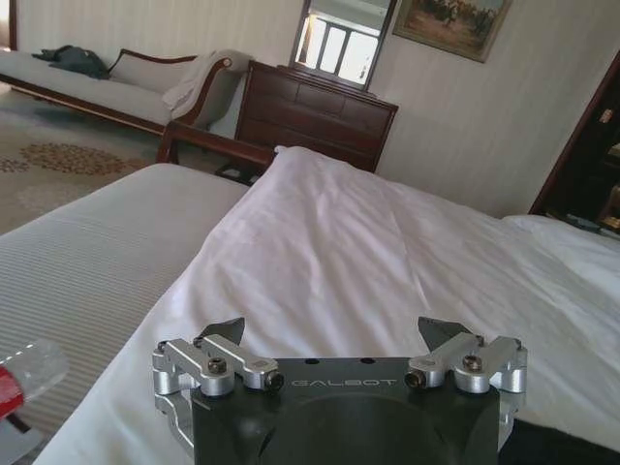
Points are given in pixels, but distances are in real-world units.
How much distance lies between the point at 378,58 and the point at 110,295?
300.6 cm

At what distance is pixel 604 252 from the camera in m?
1.220

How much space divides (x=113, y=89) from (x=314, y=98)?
4.818 ft

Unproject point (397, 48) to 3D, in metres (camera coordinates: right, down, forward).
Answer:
(0.696, -1.539, 3.102)

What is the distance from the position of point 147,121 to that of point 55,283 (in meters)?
2.404

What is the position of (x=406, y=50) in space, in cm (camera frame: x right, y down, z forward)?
(76.6, -152.3, 310.1)

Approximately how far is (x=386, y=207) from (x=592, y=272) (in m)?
0.673

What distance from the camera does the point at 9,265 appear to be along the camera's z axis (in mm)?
710

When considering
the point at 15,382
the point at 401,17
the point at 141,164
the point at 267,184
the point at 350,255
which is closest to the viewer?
the point at 15,382

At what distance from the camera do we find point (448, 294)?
2.417 ft

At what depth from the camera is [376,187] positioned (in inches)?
52.55

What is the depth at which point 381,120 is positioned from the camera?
113.37 inches

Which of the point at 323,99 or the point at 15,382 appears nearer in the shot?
the point at 15,382

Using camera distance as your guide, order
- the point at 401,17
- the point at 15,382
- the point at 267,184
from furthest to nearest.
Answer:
the point at 401,17, the point at 267,184, the point at 15,382

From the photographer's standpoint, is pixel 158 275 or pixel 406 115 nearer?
pixel 158 275

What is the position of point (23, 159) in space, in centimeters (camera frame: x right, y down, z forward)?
(-166.6, -45.1, 218.3)

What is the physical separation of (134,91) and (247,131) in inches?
34.41

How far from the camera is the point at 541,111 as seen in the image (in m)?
3.209

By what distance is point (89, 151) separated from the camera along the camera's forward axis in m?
2.587

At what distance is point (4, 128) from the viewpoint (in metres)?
2.511

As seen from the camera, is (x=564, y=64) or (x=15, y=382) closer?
(x=15, y=382)

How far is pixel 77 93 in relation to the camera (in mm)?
2735

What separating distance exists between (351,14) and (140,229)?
9.106ft
